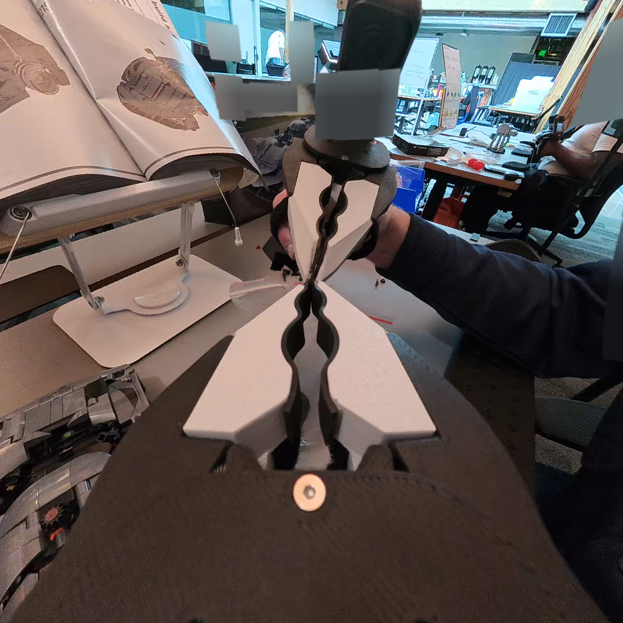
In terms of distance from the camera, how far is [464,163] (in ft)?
5.155

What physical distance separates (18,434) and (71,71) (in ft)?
1.079

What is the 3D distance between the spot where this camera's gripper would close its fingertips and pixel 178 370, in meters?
0.248

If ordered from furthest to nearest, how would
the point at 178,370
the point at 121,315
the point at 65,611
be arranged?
the point at 121,315 > the point at 178,370 > the point at 65,611

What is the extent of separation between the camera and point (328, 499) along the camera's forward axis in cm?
4.8

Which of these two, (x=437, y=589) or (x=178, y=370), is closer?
(x=437, y=589)

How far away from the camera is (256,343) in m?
0.091

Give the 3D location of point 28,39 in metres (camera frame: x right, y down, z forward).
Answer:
(-0.248, -0.239, 0.229)

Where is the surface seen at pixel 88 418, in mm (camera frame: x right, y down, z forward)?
(-188, 90, 220)

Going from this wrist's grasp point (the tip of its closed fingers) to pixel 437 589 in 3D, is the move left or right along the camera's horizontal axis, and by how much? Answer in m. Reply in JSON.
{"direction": "right", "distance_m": 0.019}

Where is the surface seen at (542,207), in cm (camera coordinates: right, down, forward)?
(144.7, -65.1, 163.6)

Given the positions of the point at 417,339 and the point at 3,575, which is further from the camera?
the point at 417,339

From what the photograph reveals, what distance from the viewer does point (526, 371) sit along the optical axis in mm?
337

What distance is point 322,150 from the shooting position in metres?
0.200

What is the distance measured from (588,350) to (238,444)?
0.403 m

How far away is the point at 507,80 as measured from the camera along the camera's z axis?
4548mm

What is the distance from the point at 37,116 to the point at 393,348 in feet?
1.082

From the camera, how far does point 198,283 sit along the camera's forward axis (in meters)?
0.439

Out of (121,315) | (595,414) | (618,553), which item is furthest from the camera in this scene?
(595,414)

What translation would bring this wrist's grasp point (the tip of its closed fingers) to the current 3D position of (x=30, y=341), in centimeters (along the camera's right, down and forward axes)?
(-35.3, 5.4, 17.7)

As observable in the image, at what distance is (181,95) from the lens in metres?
0.292

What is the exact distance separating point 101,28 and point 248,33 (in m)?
6.512

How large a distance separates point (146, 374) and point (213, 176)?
0.254 meters

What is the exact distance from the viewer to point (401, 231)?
0.298 metres

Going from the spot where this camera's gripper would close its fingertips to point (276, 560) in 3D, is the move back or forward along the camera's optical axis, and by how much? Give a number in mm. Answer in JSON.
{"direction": "back", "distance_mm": 110}

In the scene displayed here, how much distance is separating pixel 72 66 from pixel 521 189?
83.66 inches

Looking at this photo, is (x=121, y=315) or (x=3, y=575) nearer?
(x=3, y=575)
